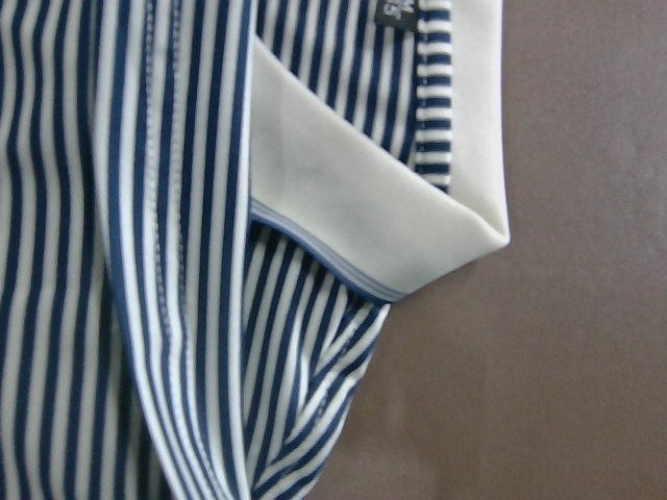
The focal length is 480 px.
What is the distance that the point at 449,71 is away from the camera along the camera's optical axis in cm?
14.9

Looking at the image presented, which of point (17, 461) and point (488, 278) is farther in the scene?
point (488, 278)

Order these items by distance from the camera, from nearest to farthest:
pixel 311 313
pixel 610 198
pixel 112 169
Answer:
pixel 112 169 < pixel 311 313 < pixel 610 198

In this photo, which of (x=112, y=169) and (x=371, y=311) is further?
(x=371, y=311)

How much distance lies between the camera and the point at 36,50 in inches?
4.86

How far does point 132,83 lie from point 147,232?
1.52 inches

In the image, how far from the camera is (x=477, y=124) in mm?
152

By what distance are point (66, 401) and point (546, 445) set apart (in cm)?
15.2

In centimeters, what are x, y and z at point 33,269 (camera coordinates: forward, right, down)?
(12.7, -8.0, 0.6)

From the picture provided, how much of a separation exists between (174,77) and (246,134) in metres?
0.024

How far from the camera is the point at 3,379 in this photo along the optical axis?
0.124m

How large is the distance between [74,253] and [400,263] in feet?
0.297

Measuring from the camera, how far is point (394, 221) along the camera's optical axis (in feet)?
0.470

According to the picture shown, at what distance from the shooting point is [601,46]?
0.554 ft

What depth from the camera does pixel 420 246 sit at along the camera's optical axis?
0.145 m

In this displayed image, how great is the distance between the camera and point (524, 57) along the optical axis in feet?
0.533

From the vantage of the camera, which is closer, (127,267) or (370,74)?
(127,267)

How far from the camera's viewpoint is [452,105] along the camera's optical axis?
149 millimetres

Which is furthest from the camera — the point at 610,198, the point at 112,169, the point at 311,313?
the point at 610,198

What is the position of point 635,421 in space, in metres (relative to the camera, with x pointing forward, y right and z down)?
(0.175, 0.109, 0.063)

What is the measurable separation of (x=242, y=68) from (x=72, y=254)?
2.67 inches

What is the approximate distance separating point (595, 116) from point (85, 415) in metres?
0.187

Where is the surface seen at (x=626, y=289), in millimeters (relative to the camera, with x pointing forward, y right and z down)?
(173, 105, 15)
